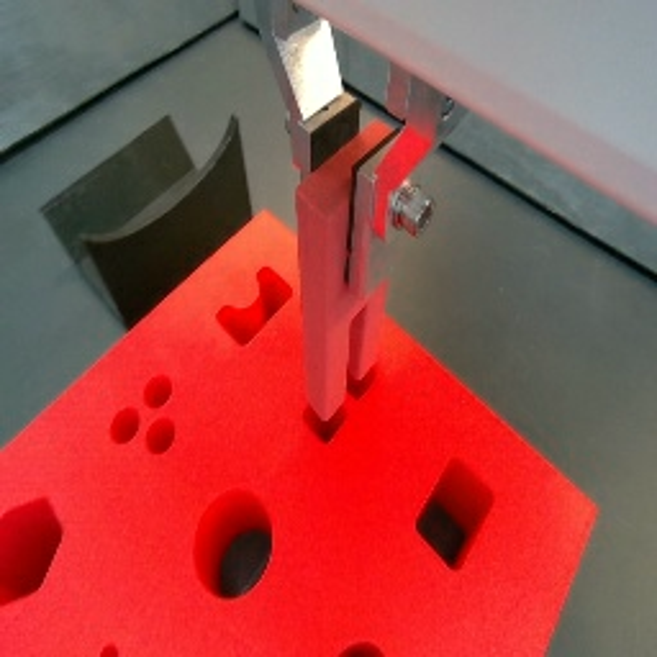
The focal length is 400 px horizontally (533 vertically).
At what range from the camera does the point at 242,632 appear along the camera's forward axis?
0.535 ft

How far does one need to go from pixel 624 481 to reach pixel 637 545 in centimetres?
2.8

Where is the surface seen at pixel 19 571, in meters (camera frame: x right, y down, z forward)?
(-0.148, 0.088, 0.195)

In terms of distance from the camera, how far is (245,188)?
315 mm

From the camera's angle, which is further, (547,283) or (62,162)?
(62,162)

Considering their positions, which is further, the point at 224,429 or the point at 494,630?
the point at 224,429

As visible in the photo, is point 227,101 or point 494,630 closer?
point 494,630

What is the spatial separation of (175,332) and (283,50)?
153mm

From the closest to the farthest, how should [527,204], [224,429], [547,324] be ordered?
[224,429] → [547,324] → [527,204]

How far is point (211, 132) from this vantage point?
1.311ft

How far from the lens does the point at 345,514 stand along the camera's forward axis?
184 millimetres

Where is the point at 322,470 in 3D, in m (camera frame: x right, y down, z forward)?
(0.001, 0.050, 0.193)

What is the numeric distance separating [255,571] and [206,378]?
0.083 m

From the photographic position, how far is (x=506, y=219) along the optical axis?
1.108 ft

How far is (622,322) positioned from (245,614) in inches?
11.62

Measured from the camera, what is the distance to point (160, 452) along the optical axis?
0.210 meters

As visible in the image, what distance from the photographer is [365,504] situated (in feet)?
0.610

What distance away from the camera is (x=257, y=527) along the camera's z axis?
221 millimetres

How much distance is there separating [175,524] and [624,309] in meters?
0.322

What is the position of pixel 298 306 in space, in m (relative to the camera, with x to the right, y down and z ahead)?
(-0.013, -0.011, 0.238)

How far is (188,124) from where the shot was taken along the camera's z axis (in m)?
0.406

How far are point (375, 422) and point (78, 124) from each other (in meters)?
0.397

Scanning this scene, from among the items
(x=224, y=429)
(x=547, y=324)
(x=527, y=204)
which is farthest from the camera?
(x=527, y=204)
